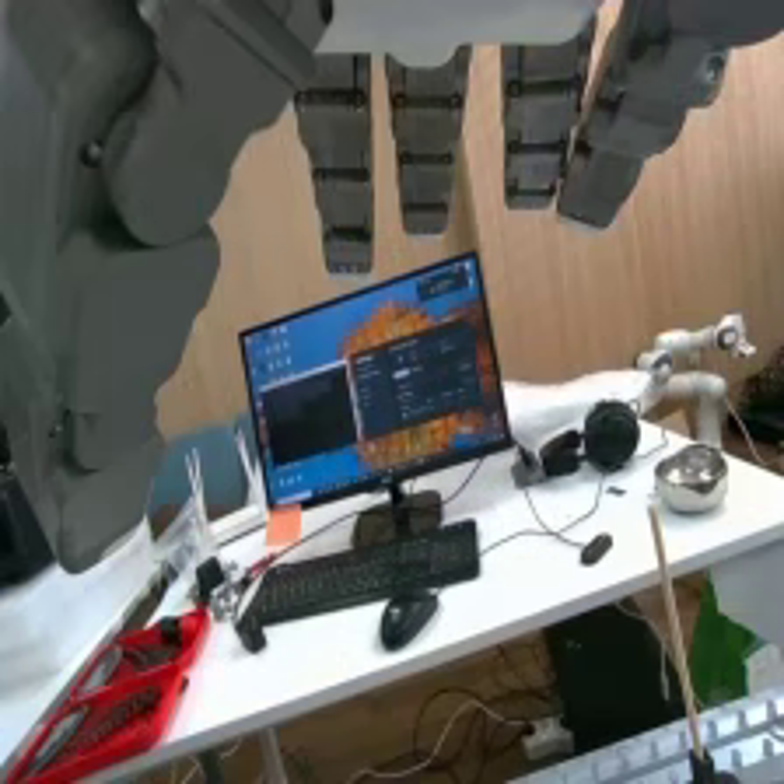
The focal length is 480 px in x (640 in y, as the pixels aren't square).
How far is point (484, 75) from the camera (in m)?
2.392
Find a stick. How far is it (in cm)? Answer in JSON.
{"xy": [673, 621], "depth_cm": 30.6}
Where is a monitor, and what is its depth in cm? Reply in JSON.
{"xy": [397, 379], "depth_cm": 103.0}
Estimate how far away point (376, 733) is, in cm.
167.6
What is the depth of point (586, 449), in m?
1.006
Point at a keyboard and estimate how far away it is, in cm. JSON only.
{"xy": [442, 558], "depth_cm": 85.4}
